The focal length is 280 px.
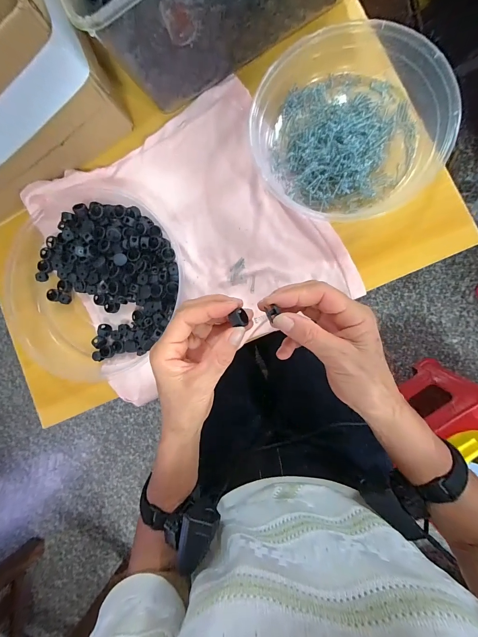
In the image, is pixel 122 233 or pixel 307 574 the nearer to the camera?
pixel 307 574

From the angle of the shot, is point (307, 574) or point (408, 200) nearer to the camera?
point (307, 574)

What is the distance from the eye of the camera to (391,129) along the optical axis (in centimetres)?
31.3

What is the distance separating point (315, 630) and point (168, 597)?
0.521 feet

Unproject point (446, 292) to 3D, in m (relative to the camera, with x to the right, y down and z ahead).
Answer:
(0.590, -0.073, 0.790)

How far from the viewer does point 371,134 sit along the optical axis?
0.308m

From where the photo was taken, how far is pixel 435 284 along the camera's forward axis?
2.610ft

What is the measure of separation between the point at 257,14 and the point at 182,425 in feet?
1.366

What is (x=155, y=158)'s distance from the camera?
0.363 meters

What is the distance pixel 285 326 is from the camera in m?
0.223

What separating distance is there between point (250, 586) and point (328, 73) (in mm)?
508

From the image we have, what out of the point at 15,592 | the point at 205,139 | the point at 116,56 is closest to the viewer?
the point at 116,56

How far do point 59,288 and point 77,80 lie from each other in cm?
23.9

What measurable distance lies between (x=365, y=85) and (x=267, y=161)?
0.136m

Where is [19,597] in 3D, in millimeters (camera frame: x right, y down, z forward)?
(-729, 930, 925)

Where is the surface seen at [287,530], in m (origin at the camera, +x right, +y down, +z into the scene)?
(0.049, 0.214, 0.280)

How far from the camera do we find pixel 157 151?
0.362 m

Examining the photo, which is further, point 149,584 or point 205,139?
point 205,139

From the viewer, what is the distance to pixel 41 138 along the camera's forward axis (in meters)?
0.321

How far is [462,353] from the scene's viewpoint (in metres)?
0.781

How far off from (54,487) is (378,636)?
113.4cm

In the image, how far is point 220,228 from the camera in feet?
1.142

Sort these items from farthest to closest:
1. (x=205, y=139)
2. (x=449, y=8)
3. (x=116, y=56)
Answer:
(x=449, y=8) → (x=205, y=139) → (x=116, y=56)
